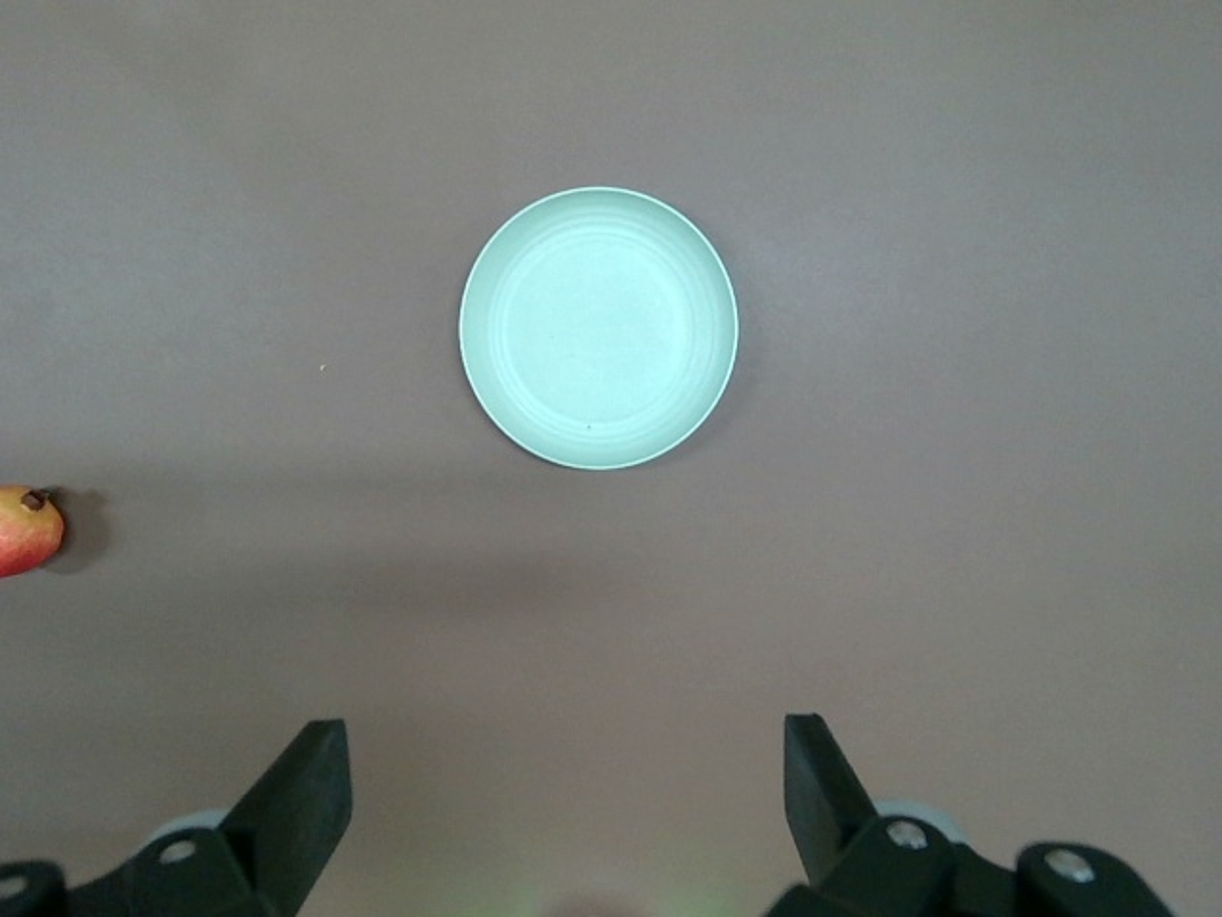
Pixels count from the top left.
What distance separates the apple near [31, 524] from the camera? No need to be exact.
The camera is 60 cm from the apple near [31, 524].
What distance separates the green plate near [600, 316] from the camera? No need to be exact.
The camera is 61 cm from the green plate near [600, 316].
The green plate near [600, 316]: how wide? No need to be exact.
Somewhere near 22 cm.
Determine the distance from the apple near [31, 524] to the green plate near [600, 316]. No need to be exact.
About 50 cm, straight-line.
